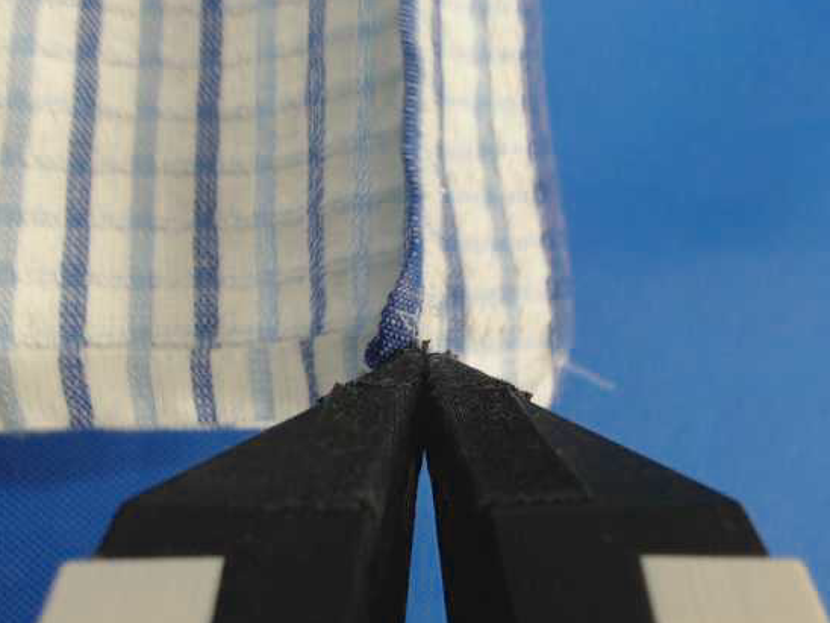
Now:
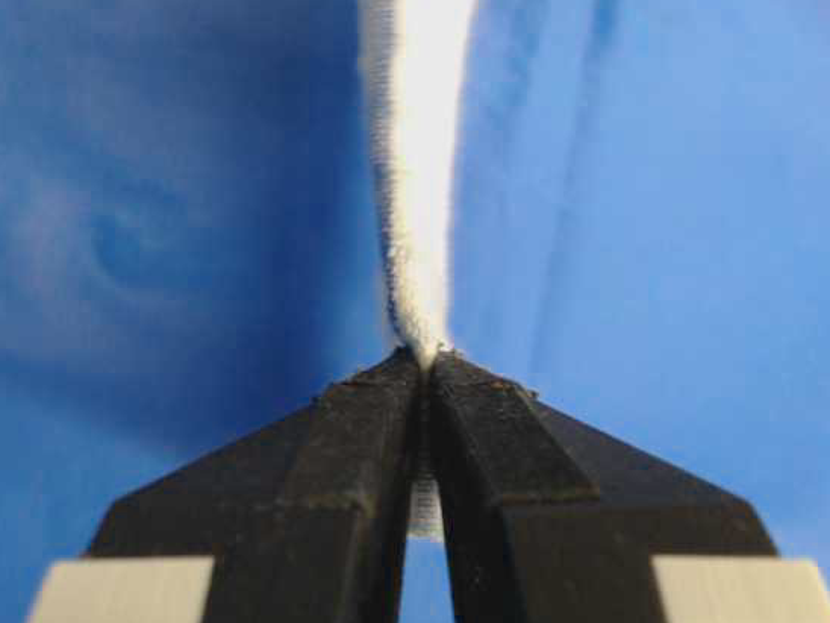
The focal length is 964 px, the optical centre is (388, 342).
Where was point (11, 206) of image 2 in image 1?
out of view
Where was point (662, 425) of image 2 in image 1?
[577, 145]
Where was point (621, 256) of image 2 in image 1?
out of view
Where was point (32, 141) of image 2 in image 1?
out of view
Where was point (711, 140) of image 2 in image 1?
out of view
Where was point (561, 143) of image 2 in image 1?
out of view
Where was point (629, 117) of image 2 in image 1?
out of view
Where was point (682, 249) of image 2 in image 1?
out of view
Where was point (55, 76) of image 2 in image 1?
out of view
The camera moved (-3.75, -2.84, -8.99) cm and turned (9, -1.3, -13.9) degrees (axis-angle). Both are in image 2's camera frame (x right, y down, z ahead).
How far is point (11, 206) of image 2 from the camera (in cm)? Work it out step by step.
Match in image 1: out of view, so can't triangulate
Depth: about 29.4 cm
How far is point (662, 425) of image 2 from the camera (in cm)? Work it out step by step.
Match in image 1: (577, 145)
Lens distortion: small
Without the rotation = (577, 145) rotated by (-9, 1.3, 13.9) degrees = (620, 350)
Shift in y = 350 - 425 = -75 px
Pixels from centre = 350 - 342 = 8 px
Depth = (focal length * move down - pixels from centre * move ahead) / shift = (964 * (-2.84) - 8 * (-8.99)) / (-75) = (-2737.76 - (-71.92)) / (-75) = -2665.84 / (-75) = 35.5 cm
